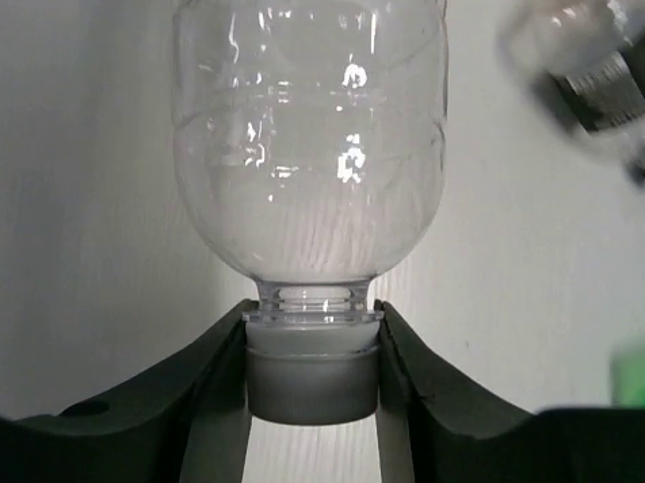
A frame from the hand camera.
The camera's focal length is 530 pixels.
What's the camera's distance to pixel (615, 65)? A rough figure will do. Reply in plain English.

Roughly 0.28 m.

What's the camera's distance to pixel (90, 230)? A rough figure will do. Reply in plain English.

I'd estimate 0.27 m.

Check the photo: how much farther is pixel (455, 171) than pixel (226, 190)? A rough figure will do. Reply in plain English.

Roughly 0.20 m farther from the camera.

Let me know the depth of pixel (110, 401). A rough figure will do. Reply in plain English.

It's 0.08 m away.

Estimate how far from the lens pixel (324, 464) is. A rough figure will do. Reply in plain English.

Estimated at 0.28 m.

